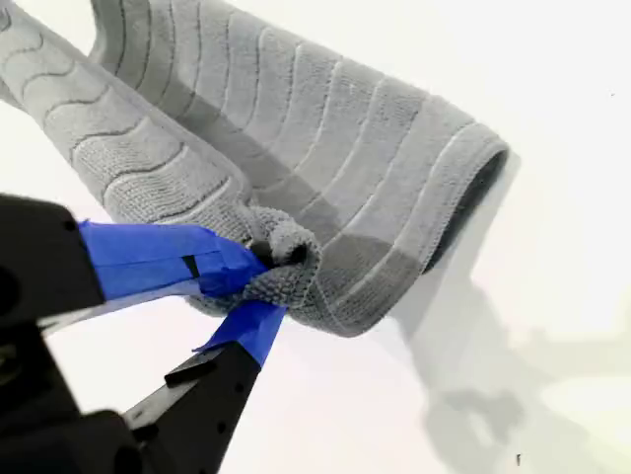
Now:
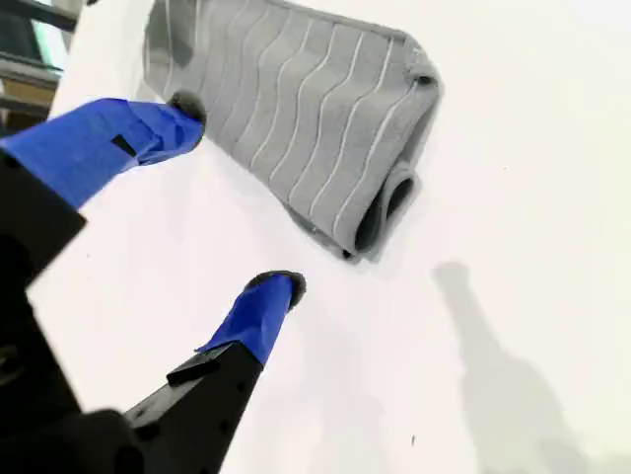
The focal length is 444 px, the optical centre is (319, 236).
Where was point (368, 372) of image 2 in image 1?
[417, 362]
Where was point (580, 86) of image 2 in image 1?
out of view
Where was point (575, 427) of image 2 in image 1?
out of view
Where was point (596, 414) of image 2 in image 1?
out of view
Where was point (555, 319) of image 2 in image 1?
out of view
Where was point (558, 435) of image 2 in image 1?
out of view
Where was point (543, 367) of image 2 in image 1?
out of view
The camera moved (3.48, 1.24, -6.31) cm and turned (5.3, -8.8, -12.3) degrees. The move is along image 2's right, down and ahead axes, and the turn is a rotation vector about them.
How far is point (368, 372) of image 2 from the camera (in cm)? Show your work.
Same point in image 1: (417, 362)
Lens distortion: small
Corrected for the turn = (417, 362) rotated by (-5.3, 8.8, 12.3) degrees = (459, 441)
Disparity in x = 459 - 368 = 91 px
Pixels from centre = 459 - 319 = 140 px
Depth = (focal length · move right - pixels from centre · move ahead) / disparity = (444 · 3.48 - 140 · (-6.31)) / 91 = (1545.12 - (-883.4)) / 91 = 2428.52 / 91 = 26.7 cm
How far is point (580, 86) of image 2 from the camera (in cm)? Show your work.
Same point in image 1: out of view, so can't triangulate
Depth by eye ≈ 19.9 cm
